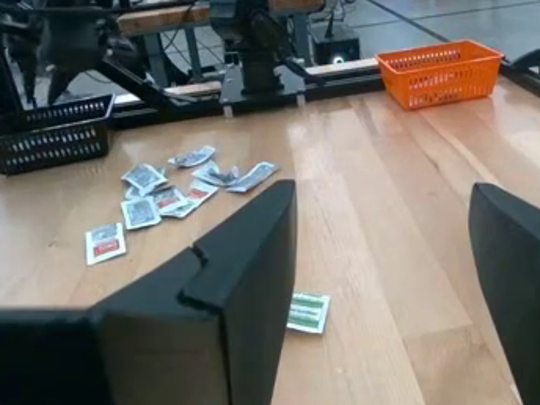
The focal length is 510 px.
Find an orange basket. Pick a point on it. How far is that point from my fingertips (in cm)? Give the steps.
Where the fingertips would meet: at (382, 216), depth ≈ 10.9 cm
Orange basket: at (437, 74), depth ≈ 67.9 cm
Ahead = object depth − fingertip depth = 67.9 − 10.9 = 57.0 cm
Right of the fingertips ≈ 12.8 cm
Down from the fingertips ≈ -9.1 cm
Total distance = √(ahead² + right² + down²) = √(57.0² + 12.8² + (-9.1)²) = 59.1 cm
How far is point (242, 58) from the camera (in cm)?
73.9
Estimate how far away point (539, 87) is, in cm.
69.4
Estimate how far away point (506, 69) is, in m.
0.758
